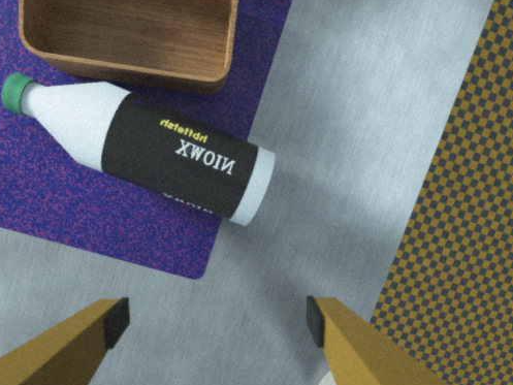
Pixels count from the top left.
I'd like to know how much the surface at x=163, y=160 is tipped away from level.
Approx. 10 degrees.
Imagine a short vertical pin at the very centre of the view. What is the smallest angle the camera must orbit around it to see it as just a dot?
Approx. 10 degrees.
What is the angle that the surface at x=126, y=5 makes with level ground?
Approx. 0 degrees.
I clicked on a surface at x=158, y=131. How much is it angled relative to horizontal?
Approx. 22 degrees.
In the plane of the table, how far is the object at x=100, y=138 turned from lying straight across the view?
Approx. 22 degrees.
